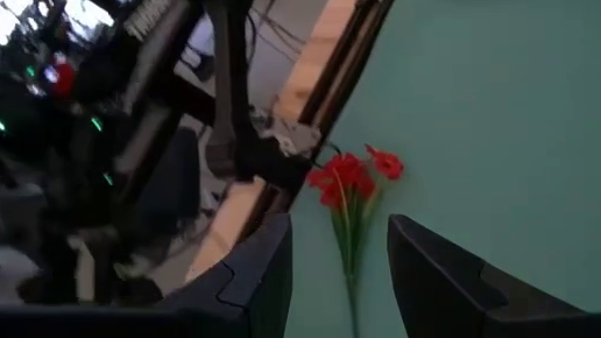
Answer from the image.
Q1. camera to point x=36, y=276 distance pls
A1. 37.9 cm.

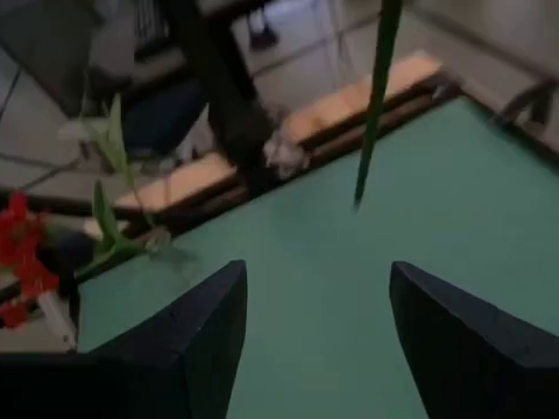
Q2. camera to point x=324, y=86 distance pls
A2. 241.9 cm.

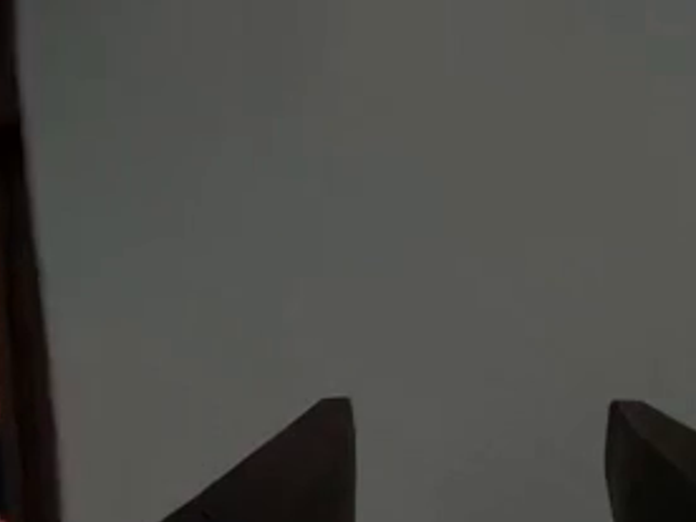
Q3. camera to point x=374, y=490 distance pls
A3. 19.4 cm.

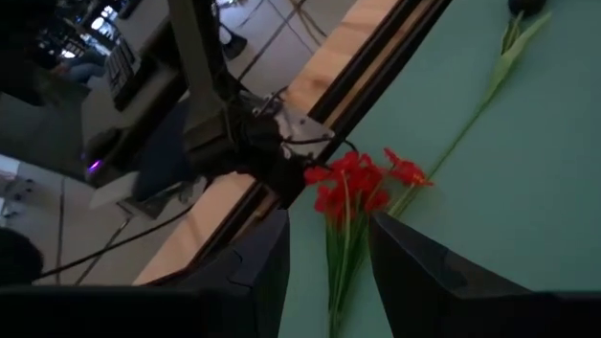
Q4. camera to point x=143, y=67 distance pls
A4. 84.6 cm.

